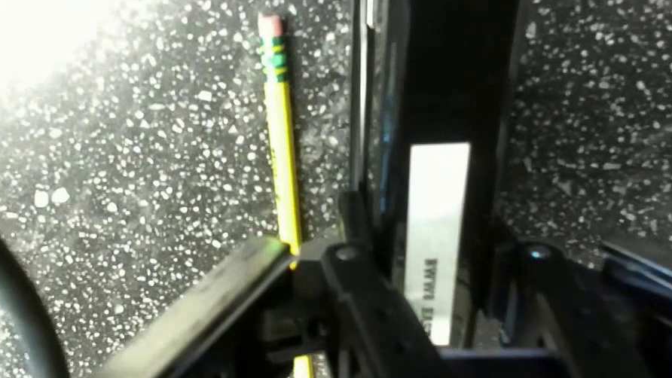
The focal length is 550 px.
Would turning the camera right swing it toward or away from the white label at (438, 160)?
Toward.

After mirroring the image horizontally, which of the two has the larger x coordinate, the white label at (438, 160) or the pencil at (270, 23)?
The pencil.

